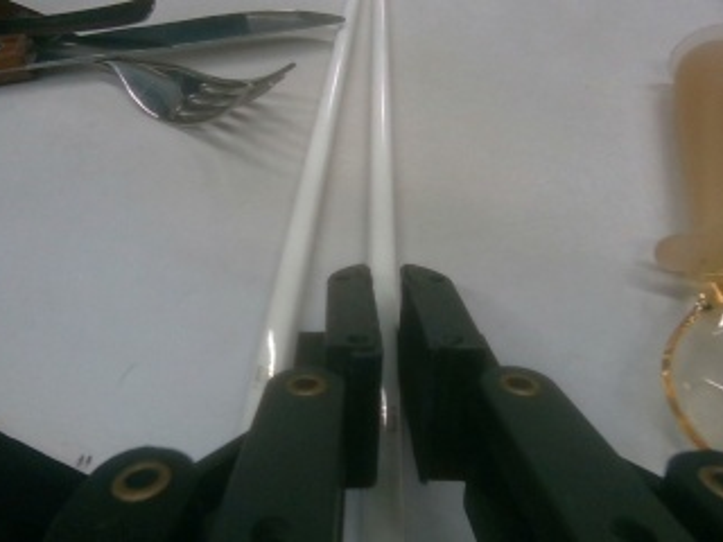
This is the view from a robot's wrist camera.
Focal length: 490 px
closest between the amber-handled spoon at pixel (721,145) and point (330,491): point (330,491)
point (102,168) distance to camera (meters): 0.14
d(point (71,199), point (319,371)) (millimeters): 107
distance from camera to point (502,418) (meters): 0.06
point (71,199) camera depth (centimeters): 14
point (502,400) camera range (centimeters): 6
